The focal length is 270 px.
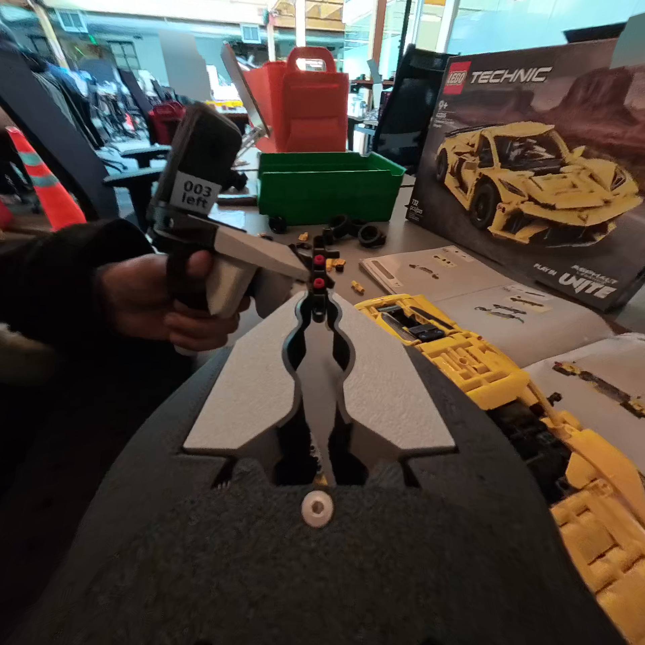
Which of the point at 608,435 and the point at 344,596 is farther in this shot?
the point at 608,435

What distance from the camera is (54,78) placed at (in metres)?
2.56

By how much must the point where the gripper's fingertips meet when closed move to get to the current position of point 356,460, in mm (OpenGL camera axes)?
(26, -119, -52)

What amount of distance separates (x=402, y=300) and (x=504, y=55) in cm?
40.0

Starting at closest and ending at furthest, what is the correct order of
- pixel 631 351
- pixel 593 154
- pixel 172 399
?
pixel 172 399
pixel 631 351
pixel 593 154

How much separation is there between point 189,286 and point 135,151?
1368 mm

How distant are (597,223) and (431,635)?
47.0 centimetres

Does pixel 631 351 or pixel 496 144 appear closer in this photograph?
pixel 631 351

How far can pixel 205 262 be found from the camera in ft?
0.60

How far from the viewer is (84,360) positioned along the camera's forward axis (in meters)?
0.24

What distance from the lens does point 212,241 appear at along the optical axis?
6.47 inches

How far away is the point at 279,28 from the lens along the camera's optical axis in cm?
481.3

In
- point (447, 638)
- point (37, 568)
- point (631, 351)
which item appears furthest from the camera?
point (631, 351)

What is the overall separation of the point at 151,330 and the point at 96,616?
238 mm

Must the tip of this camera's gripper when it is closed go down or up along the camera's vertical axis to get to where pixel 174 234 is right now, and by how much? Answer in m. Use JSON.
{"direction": "up", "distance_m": 0.043}

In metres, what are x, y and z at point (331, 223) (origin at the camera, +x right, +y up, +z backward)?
(0.018, 0.189, -0.516)

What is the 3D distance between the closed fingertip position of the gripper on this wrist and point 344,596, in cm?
12.5

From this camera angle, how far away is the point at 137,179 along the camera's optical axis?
0.79m

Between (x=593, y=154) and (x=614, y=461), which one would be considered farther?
(x=593, y=154)

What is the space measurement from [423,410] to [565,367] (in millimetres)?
277

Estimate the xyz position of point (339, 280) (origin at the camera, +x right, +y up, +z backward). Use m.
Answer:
(0.025, 0.063, -0.404)

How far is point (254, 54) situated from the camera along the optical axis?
4884 mm

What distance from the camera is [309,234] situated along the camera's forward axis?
20.79 inches

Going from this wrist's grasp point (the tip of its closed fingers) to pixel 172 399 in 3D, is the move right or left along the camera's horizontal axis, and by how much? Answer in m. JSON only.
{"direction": "left", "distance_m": 0.041}

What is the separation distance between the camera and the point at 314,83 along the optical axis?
874 mm

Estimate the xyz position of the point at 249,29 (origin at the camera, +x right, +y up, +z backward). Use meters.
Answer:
(-1.274, 5.082, -4.698)

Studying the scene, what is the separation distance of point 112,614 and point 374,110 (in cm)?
402.5
